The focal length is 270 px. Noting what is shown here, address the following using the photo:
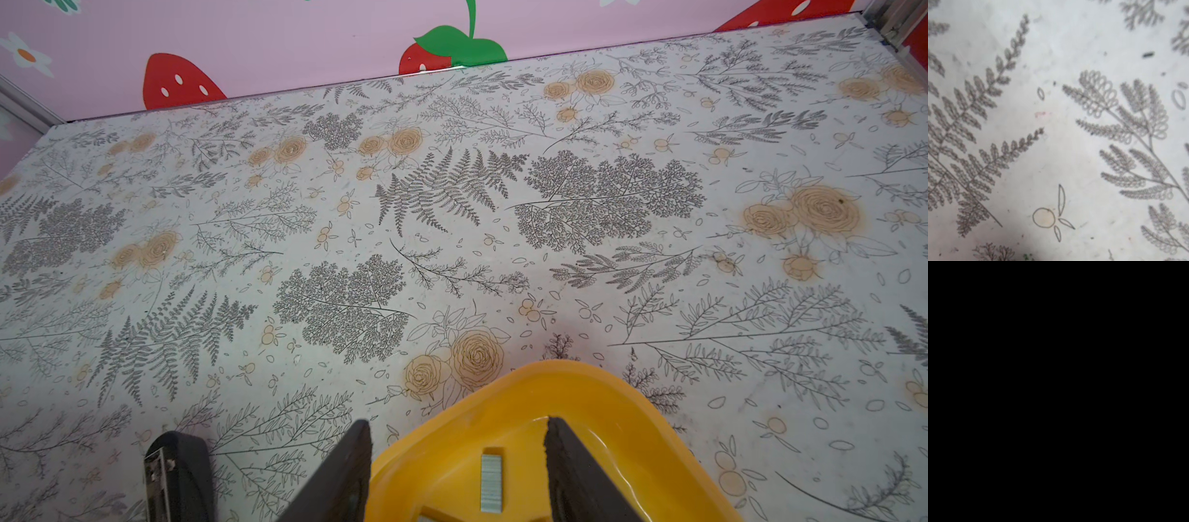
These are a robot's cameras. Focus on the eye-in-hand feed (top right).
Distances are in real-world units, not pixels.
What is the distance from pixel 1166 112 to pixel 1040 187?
44 mm

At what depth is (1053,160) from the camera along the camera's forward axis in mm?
88

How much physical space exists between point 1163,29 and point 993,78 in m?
0.046

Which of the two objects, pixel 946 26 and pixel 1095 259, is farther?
pixel 1095 259

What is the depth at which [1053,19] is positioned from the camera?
7.7 cm

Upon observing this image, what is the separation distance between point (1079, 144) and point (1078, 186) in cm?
1.4

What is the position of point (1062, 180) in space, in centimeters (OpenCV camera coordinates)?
(0.1, 1.6, 9.1)

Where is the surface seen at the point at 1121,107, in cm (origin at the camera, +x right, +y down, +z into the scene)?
(1.8, -0.6, 8.5)

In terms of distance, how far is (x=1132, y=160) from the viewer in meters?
0.090

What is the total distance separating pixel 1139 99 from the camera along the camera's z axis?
84 millimetres

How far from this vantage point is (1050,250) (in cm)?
9.9

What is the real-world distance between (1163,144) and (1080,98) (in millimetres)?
30

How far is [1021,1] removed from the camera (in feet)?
0.247

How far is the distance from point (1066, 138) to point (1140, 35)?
3.2cm

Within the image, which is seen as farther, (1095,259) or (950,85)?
(1095,259)

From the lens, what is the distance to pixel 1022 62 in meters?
0.079

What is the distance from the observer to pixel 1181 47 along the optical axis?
3.20 inches

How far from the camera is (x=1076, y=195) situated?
3.65 inches

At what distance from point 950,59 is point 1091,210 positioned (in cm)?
6.4

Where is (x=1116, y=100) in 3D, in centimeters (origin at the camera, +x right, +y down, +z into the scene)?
(1.6, -0.7, 8.4)
